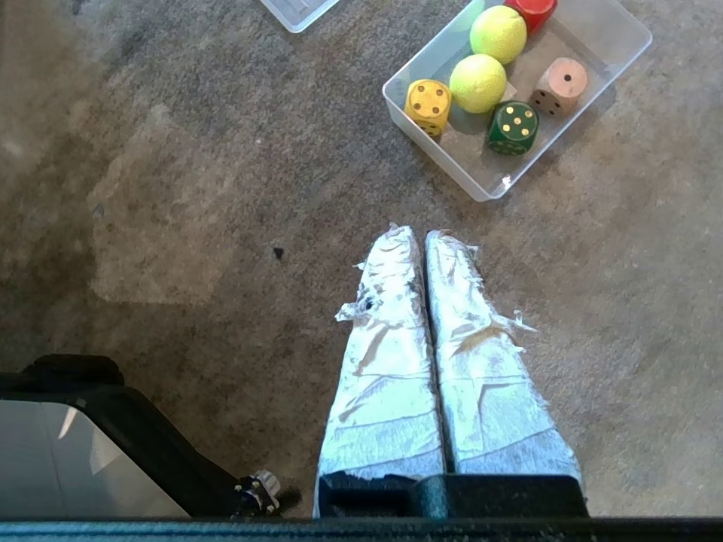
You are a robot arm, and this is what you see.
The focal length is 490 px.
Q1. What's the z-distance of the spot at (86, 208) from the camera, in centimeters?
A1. Depth: 61.4 centimeters.

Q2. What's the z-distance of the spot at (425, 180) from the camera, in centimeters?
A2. Depth: 60.3 centimeters.

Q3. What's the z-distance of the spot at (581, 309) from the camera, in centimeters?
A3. Depth: 58.7 centimeters.

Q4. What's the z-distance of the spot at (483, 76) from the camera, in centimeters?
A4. Depth: 55.0 centimeters.

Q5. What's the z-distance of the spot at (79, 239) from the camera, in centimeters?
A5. Depth: 61.1 centimeters.

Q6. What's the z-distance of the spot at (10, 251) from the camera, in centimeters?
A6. Depth: 61.2 centimeters.

